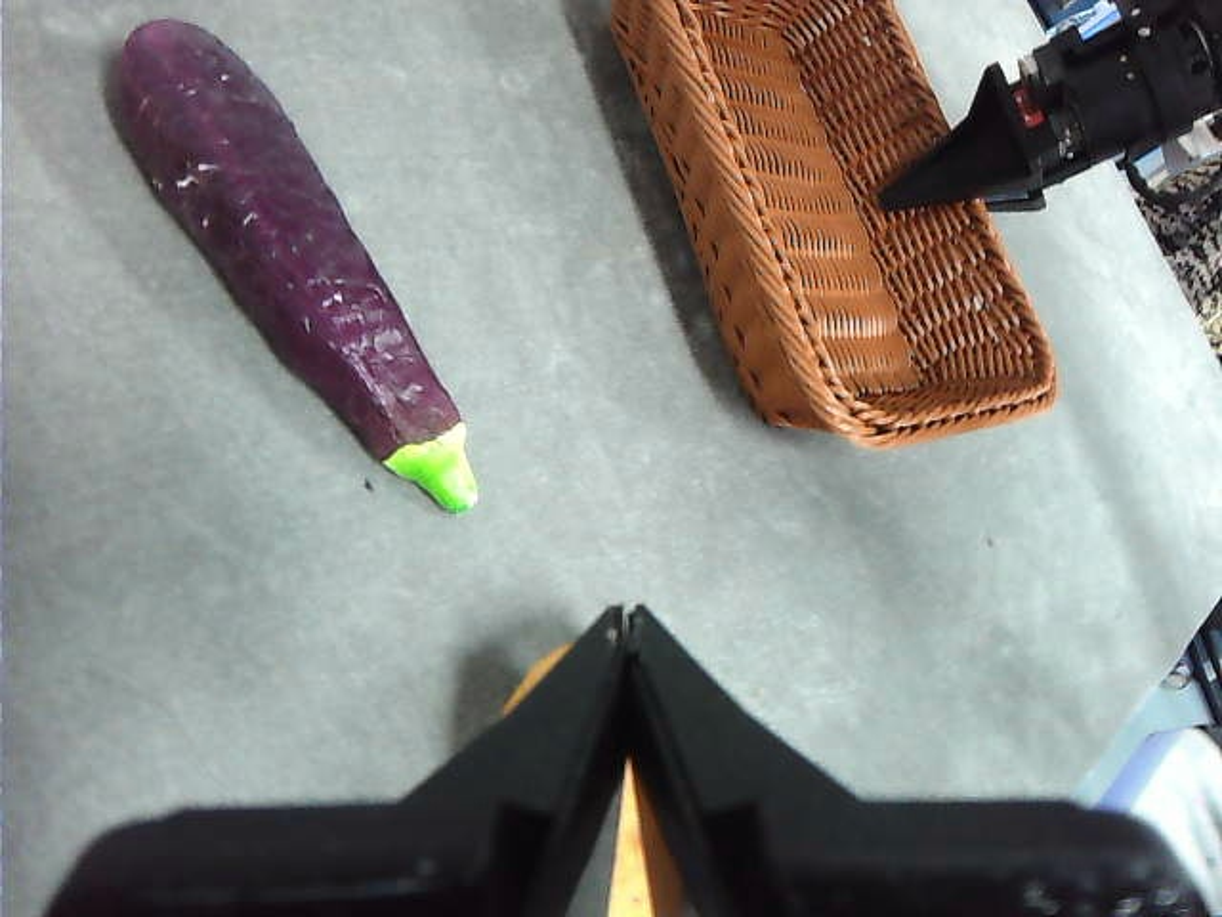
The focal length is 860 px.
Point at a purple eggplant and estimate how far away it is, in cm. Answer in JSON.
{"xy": [289, 247], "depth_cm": 25.0}
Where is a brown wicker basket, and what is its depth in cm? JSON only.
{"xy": [841, 228], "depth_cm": 48.4}
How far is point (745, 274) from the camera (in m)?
0.37
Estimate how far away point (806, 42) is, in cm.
51.1
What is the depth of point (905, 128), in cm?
48.6
